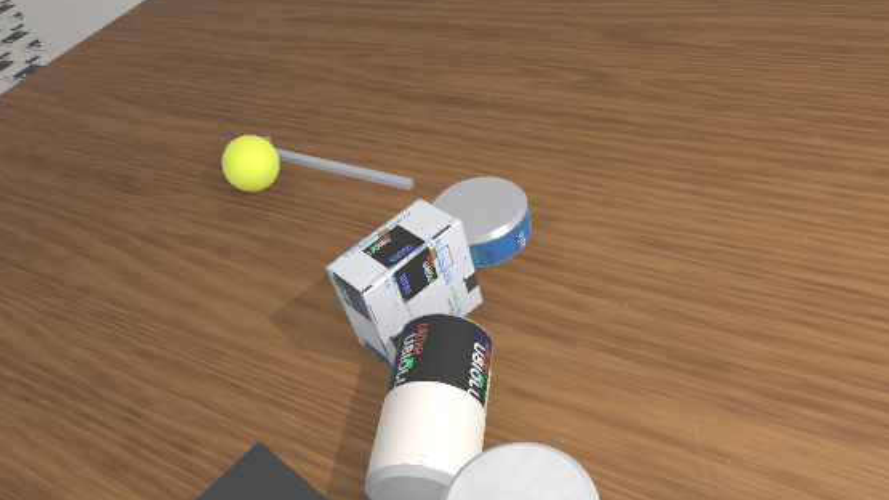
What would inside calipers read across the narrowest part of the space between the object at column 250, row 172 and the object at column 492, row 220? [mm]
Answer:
198 mm
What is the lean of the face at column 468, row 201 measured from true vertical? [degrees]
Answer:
90 deg
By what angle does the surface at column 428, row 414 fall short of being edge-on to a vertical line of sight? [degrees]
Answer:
77 deg
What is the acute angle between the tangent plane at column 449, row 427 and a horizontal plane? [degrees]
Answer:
37 deg
